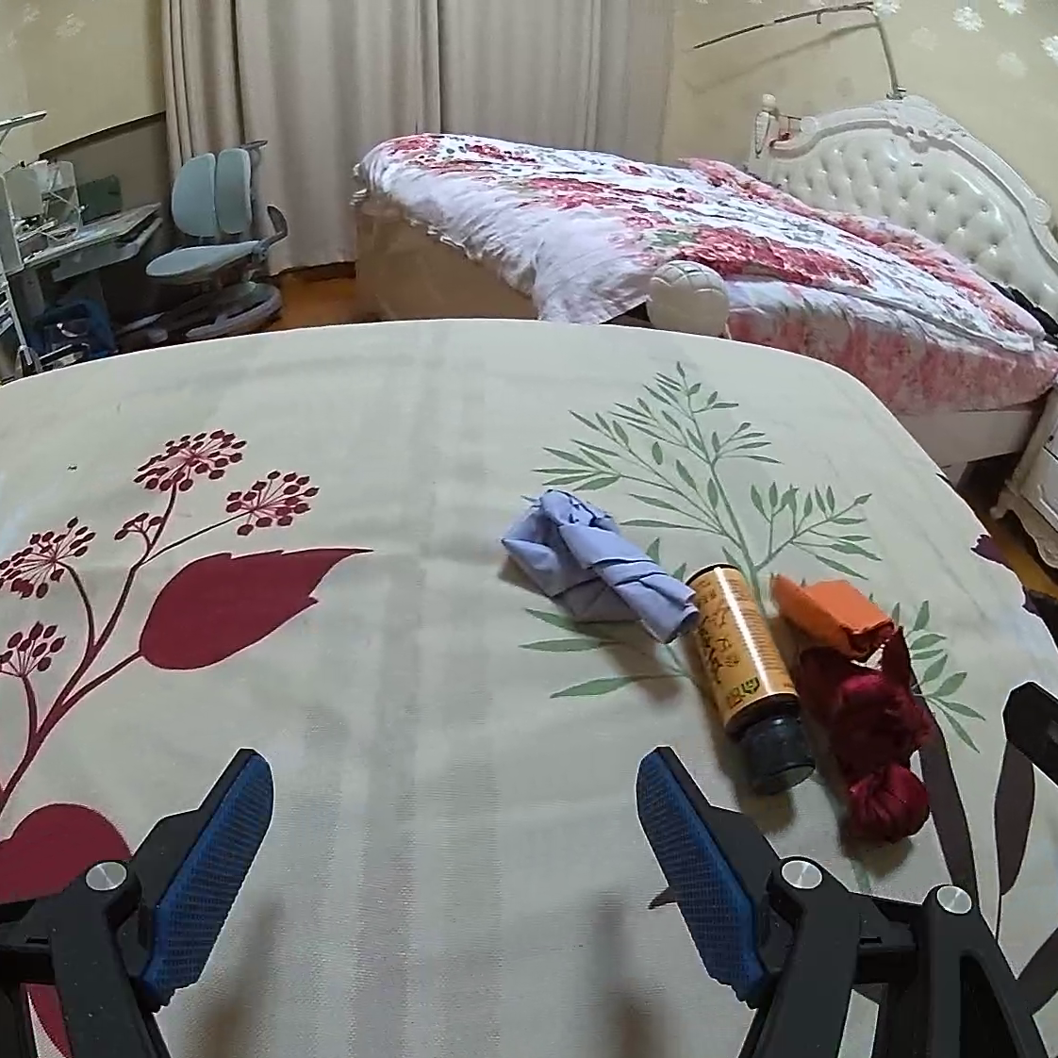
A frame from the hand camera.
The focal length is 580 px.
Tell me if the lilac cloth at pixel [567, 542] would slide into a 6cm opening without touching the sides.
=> yes
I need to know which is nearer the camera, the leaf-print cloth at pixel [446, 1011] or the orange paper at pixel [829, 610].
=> The leaf-print cloth is the nearer one.
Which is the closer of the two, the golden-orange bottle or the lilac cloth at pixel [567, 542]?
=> Closer: the golden-orange bottle
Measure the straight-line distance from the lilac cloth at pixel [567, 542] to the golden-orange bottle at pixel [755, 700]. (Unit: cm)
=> The distance is about 7.9cm.
